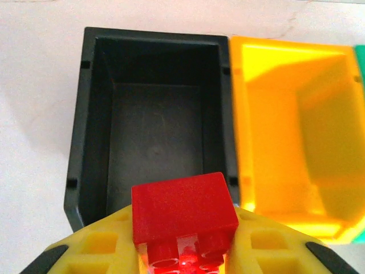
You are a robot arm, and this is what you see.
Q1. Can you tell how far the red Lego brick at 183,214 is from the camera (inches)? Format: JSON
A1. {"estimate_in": 2.7}

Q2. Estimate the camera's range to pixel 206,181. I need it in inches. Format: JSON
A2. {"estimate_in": 2.9}

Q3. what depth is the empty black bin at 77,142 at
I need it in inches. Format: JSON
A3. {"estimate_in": 6.2}

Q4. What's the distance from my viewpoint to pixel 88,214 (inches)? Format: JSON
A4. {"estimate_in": 6.5}

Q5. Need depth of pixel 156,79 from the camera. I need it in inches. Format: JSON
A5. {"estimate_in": 9.6}

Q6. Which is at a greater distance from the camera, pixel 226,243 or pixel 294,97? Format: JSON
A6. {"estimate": "pixel 294,97"}

